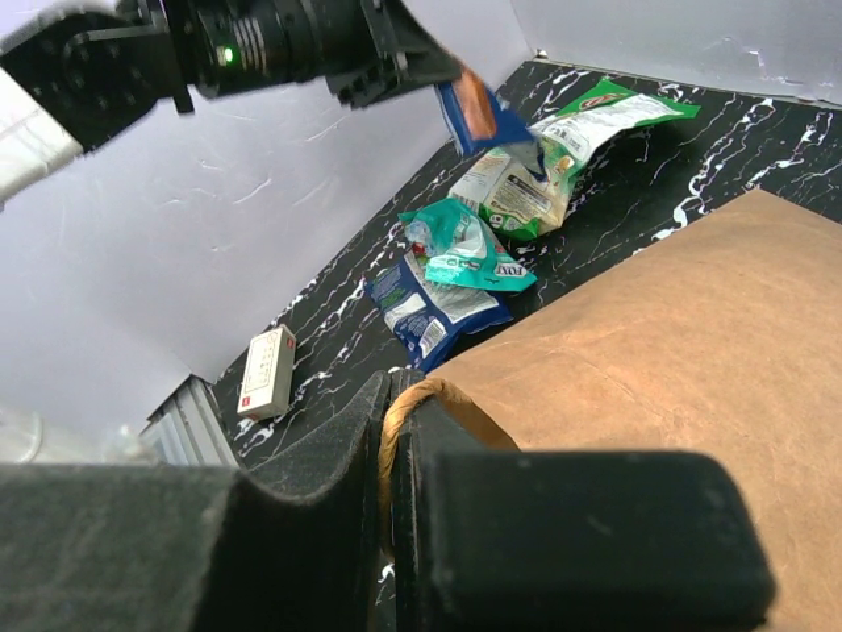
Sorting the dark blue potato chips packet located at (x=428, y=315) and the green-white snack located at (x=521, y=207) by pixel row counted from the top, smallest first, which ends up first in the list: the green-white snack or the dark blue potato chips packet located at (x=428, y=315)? the green-white snack
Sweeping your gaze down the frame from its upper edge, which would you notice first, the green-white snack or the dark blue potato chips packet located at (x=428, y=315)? the green-white snack
